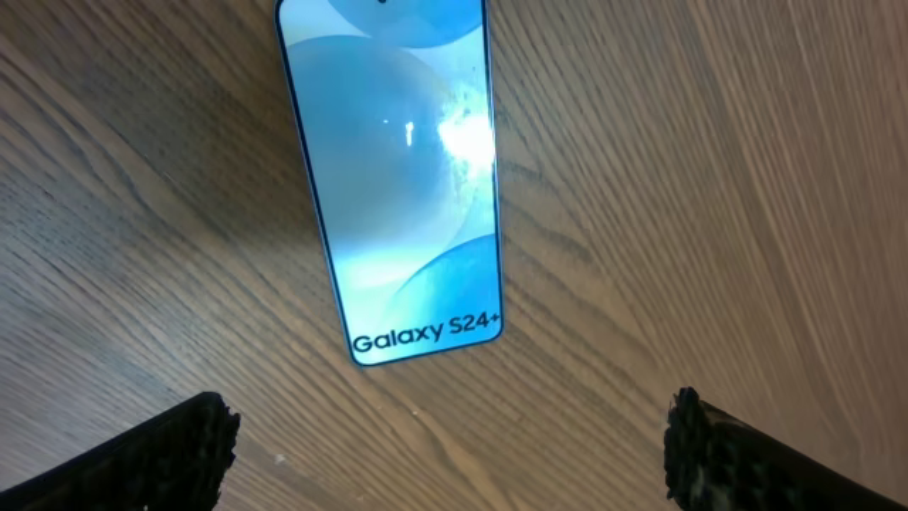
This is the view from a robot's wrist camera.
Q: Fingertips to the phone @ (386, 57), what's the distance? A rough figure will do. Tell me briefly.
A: Close to 131 mm.
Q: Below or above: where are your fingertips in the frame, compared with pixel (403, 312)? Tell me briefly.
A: The fingertips appear below pixel (403, 312) in the frame.
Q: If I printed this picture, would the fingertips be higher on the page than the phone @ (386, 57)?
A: No.
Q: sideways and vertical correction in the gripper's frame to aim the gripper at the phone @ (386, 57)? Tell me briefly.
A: Shift 25 mm left and 63 mm up.
